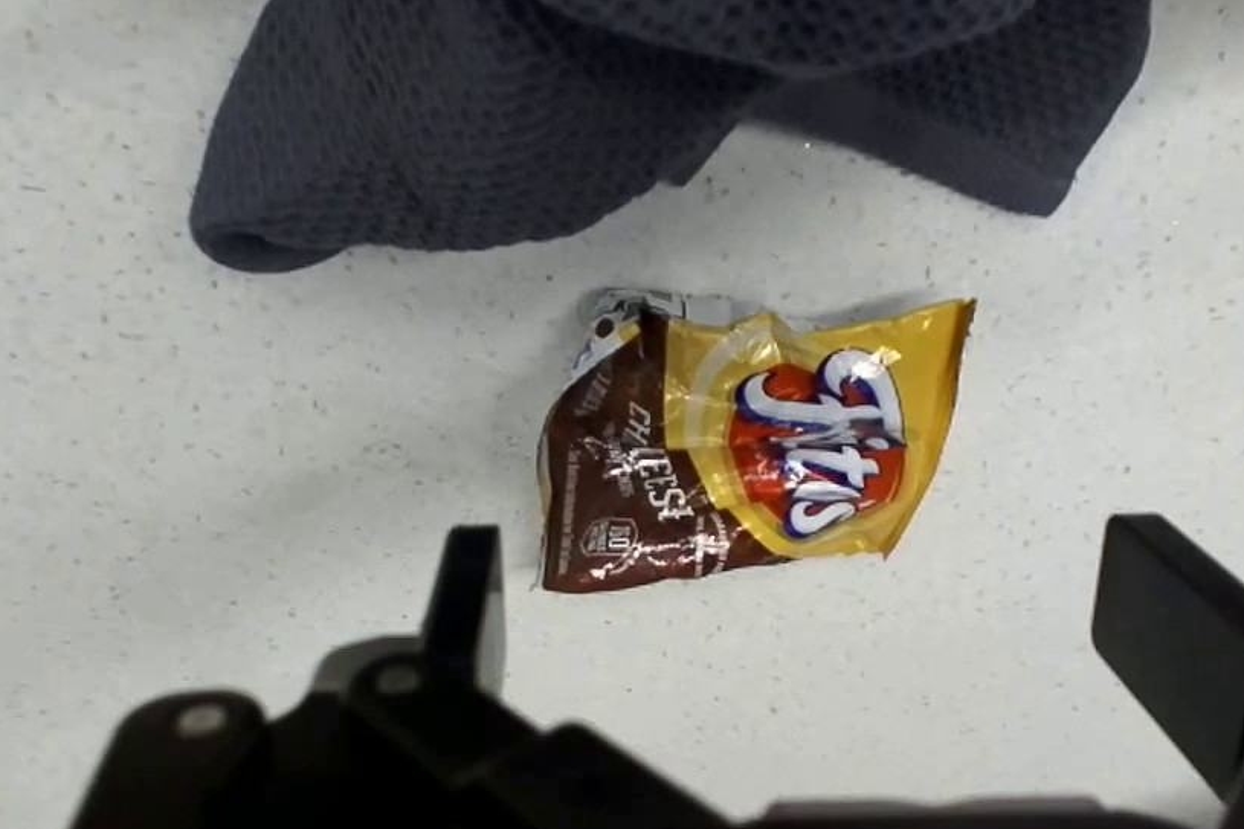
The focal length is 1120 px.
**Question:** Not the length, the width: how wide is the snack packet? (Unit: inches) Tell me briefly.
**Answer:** Something like 4.8 inches.

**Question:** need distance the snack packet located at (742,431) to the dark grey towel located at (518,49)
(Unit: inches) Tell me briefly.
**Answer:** Around 5.9 inches.

